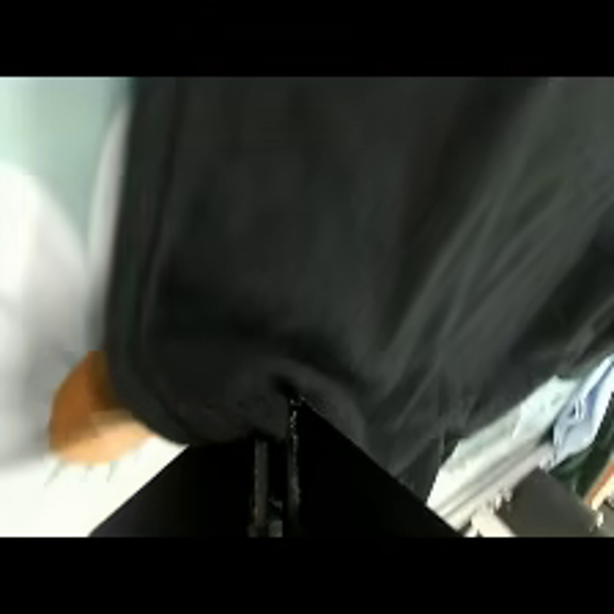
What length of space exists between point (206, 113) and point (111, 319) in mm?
41

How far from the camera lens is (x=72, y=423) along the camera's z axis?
5.14 inches

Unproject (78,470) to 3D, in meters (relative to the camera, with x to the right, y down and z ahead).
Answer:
(-0.044, 0.033, 0.141)

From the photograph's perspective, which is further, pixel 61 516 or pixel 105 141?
pixel 61 516

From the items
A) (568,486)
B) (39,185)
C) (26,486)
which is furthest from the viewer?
(568,486)

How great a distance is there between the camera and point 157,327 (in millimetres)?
131

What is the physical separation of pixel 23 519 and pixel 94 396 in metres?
0.032

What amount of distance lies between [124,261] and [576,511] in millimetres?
600

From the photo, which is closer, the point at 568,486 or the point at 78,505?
the point at 78,505

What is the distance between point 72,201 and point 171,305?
3.5 centimetres

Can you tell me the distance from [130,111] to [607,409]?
0.695 meters

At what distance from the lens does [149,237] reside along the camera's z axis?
0.115 metres

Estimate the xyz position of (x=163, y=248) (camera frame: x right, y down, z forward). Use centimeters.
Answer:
(-2.2, -1.3, 12.0)

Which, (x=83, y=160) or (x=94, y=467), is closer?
(x=83, y=160)

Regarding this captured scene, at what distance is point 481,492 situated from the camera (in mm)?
546

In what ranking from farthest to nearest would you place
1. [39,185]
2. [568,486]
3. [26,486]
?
[568,486]
[26,486]
[39,185]

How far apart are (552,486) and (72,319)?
0.607 meters

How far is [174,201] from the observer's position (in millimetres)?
115

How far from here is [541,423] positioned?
573 mm

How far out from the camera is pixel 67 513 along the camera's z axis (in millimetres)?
147

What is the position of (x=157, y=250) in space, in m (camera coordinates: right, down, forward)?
(-0.023, -0.012, 0.119)

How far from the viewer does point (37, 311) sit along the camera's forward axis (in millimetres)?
109

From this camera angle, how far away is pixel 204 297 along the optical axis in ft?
0.444
